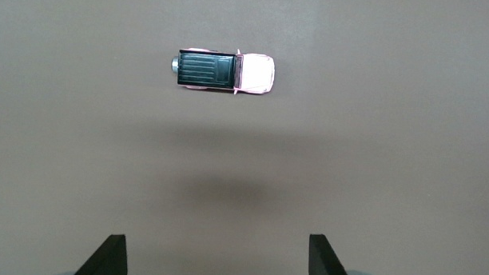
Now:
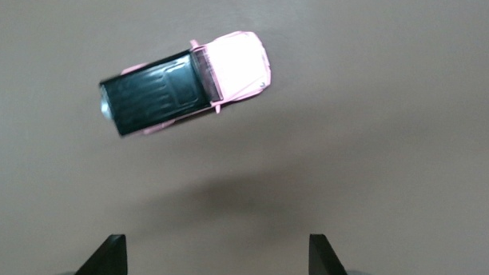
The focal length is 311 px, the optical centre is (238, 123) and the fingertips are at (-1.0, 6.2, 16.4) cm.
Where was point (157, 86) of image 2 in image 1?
[209, 65]
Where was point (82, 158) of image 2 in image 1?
[142, 86]
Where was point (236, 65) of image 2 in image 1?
[255, 73]
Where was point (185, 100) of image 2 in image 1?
[221, 79]
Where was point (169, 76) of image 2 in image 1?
[218, 63]
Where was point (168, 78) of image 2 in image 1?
[217, 64]
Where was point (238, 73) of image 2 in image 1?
[254, 77]
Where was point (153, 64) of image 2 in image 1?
[213, 53]
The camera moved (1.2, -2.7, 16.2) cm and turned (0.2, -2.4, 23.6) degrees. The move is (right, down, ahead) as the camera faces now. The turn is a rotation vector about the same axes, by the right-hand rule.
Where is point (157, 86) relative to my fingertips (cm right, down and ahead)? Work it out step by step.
In image 1: (209, 65)
Lens distortion: small
Corrected for the turn = (209, 65) rotated by (-0.2, 2.4, -23.6) degrees = (201, 80)
Parallax in x = 201 − 157 = 44 px
Pixels from centre = 201 − 238 = -37 px
Depth = (focal length × move right − pixels from centre × move ahead) ÷ parallax = (311 × 1.2 − (-37) × 16.2) ÷ 44 = (373.2 − (-599.4)) ÷ 44 = 972.6 ÷ 44 = 22.1 cm
Right of the camera = (x − centre x) × depth ÷ focal length = (157 − 238) × 22.1 ÷ 311 = -5.8 cm
Down from the camera = (y − centre y) × depth ÷ focal length = (86 − 123) × 22.1 ÷ 311 = -2.6 cm
Offset = (right, down, depth) − fingertips = (-5.8, -2.6, 22.1) − (-1.0, 6.2, 16.4) = (-4.8, -8.8, 5.7) cm
If I closed now, would that point be between the fingertips? no
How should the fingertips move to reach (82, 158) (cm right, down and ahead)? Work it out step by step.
In image 1: (142, 86)
Lens distortion: small
Corrected for the turn = (142, 86) rotated by (-0.2, 2.4, -23.6) degrees = (149, 126)
Parallax in x = 149 − 82 = 67 px
Pixels from centre = 149 − 238 = -89 px
Depth = (focal length × move right − pixels from centre × move ahead) ÷ parallax = (311 × 1.2 − (-89) × 16.2) ÷ 67 = (373.2 − (-1441.8)) ÷ 67 = 1815 ÷ 67 = 27.1 cm
Right of the camera = (x − centre x) × depth ÷ focal length = (82 − 238) × 27.1 ÷ 311 = -13.6 cm
Down from the camera = (y − centre y) × depth ÷ focal length = (158 − 123) × 27.1 ÷ 311 = 3.0 cm
Offset = (right, down, depth) − fingertips = (-13.6, 3.0, 27.1) − (-1.0, 6.2, 16.4) = (-12.6, -3.2, 10.7) cm
If I closed now, would that point be between the fingertips? no
